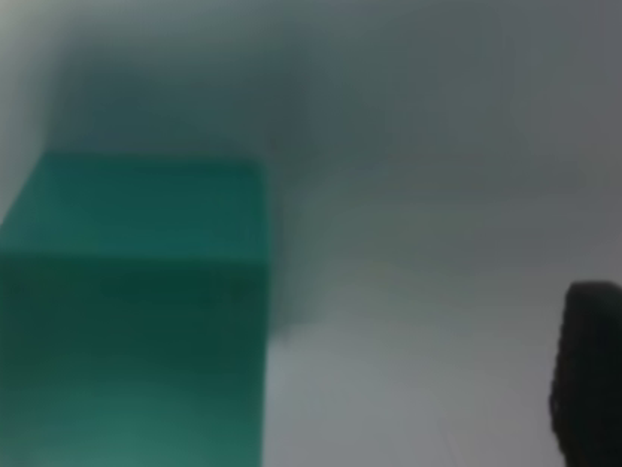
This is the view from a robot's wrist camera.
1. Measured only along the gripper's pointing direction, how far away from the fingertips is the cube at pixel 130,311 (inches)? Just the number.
0.4
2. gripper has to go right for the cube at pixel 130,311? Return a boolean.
False
